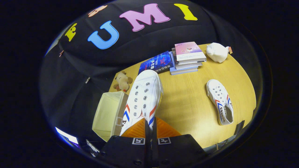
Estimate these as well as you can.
> Depth estimate for the open cream fabric storage box located at (x=108, y=114), please.
39.3 cm
> Estimate depth: the surface at (x=112, y=63).
78.9 cm
> What depth does the camera see the blue book located at (x=156, y=62) at?
50.2 cm
> Depth estimate for the surface at (x=119, y=90), please.
62.2 cm
> Find the depth of the yellow wooden table located at (x=186, y=104).
30.7 cm
> What's the as-the-crow-flies distance from the open cream fabric storage box located at (x=108, y=114) to the yellow wooden table located at (x=186, y=104)?
44.2 cm
> camera to the surface at (x=131, y=72) distance pls
70.4 cm
> Is the surface at (x=199, y=99) at a shallower depth than the surface at (x=88, y=85)? Reply YES or NO.
YES
